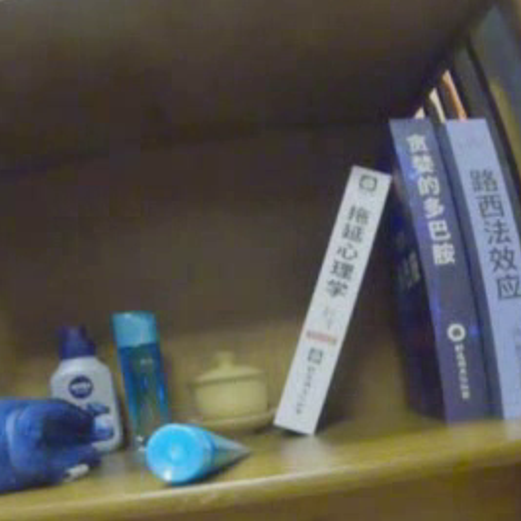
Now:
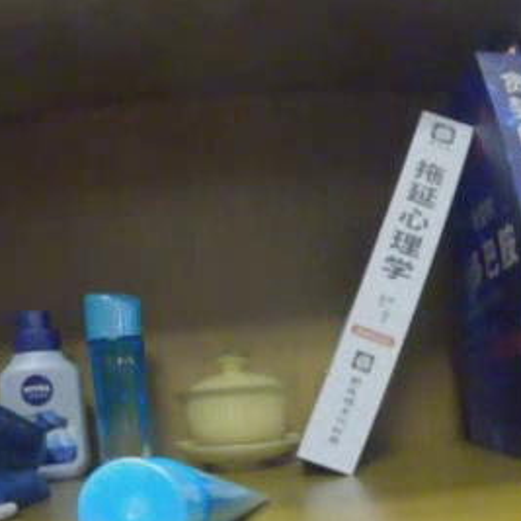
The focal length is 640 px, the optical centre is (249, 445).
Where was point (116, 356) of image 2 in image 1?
[139, 358]
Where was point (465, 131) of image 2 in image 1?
[384, 180]
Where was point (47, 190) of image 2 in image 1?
[70, 227]
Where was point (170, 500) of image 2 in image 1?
[195, 448]
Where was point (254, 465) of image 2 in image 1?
[247, 431]
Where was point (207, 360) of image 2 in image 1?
[207, 356]
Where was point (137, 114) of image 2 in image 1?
[136, 160]
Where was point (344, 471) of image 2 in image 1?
[307, 432]
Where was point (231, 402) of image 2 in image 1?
[226, 388]
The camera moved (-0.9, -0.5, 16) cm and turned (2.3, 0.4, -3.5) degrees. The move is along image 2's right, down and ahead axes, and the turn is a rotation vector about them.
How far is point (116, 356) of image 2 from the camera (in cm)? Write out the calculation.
In image 1: (139, 358)
Lens distortion: too large to triangulate
Depth ≈ 43.3 cm
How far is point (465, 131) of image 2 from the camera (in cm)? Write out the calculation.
In image 1: (384, 180)
Lens distortion: too large to triangulate
Depth ≈ 32.7 cm
